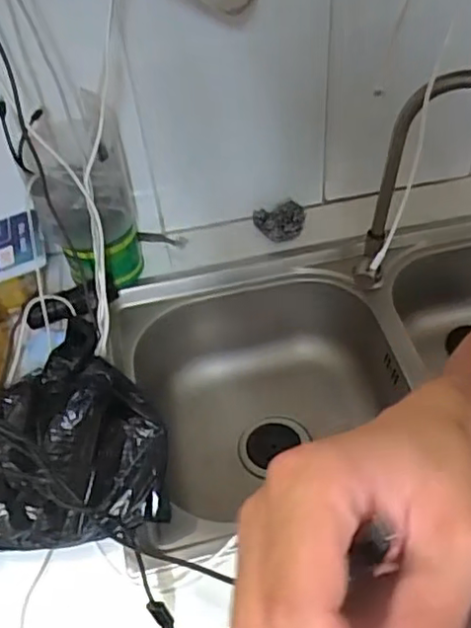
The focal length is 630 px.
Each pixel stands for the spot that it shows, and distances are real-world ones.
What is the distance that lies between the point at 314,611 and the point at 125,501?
500mm

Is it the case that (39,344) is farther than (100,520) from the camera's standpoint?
Yes

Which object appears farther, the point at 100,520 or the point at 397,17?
the point at 397,17

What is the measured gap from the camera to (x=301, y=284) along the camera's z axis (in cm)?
89.4

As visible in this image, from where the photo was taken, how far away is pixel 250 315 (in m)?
0.916

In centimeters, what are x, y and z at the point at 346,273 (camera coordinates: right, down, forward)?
(15.4, -5.5, 87.4)

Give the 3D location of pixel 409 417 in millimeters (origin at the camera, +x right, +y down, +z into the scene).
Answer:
(65, 39, 229)

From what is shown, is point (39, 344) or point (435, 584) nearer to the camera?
point (435, 584)

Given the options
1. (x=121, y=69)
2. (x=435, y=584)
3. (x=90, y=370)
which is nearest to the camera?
(x=435, y=584)

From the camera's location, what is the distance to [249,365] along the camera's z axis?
94.9 cm

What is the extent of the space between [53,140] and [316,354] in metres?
0.457

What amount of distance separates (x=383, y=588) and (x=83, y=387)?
540 millimetres

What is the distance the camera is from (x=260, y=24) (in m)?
0.910

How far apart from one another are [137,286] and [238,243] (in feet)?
0.516

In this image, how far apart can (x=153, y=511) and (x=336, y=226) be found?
552mm

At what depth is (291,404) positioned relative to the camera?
3.151ft

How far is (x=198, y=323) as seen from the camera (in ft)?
2.968

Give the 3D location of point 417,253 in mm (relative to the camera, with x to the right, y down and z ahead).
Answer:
(261, -86, 901)

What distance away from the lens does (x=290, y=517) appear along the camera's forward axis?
0.556ft

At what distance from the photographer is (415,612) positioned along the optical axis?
6.52 inches

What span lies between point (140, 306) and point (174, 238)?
0.118 meters

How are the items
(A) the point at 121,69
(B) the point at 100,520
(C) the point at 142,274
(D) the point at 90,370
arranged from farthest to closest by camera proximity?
(C) the point at 142,274 > (A) the point at 121,69 > (D) the point at 90,370 > (B) the point at 100,520

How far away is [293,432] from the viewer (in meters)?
0.899
